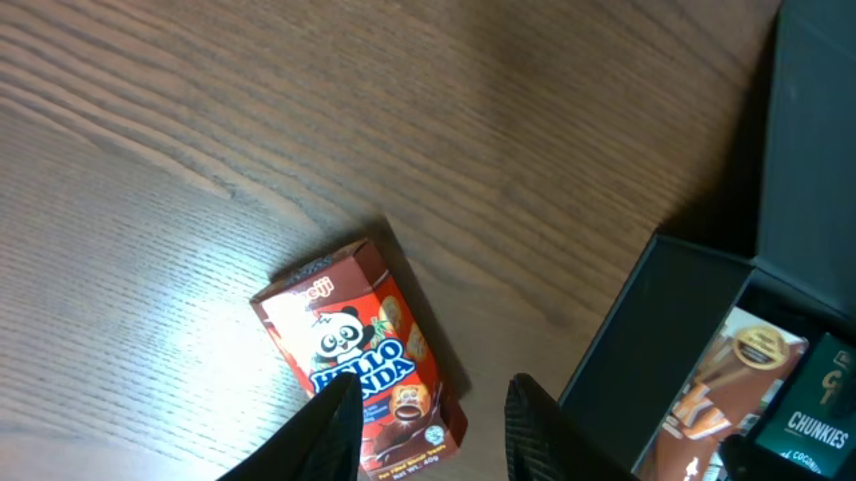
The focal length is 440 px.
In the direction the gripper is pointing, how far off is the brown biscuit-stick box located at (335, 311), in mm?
127 mm.
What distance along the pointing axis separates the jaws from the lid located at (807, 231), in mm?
146 mm.
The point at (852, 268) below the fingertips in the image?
No.
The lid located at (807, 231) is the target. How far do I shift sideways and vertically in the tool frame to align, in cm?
Right: 20.8 cm, down: 2.8 cm.
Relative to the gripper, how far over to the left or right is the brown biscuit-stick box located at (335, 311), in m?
Left: 0.052 m.
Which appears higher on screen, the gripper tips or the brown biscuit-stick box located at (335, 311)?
The brown biscuit-stick box located at (335, 311).
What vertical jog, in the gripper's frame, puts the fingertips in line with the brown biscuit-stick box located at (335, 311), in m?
Down: 0.068 m.
